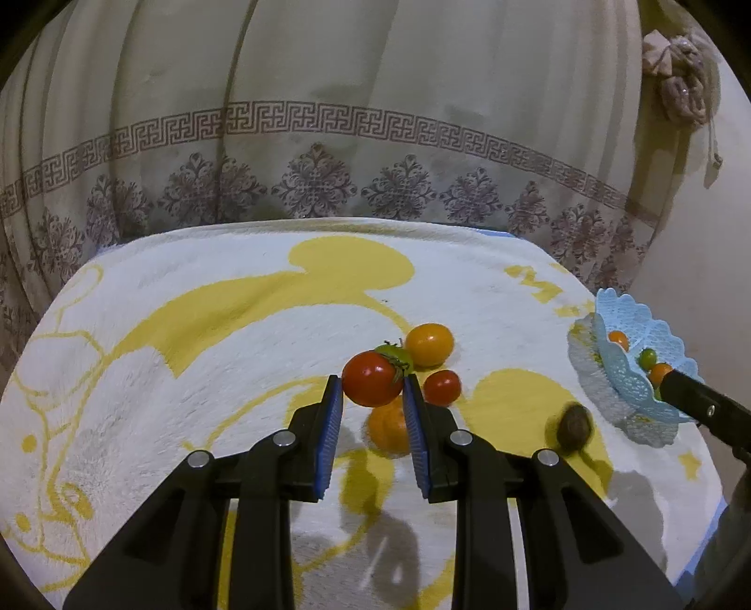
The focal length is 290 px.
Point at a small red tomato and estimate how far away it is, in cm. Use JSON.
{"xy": [371, 382], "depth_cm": 11.7}
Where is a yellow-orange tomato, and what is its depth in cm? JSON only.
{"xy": [428, 344], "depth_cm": 22.5}
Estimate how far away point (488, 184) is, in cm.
50.5
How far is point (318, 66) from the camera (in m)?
0.302
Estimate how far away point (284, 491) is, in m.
0.062
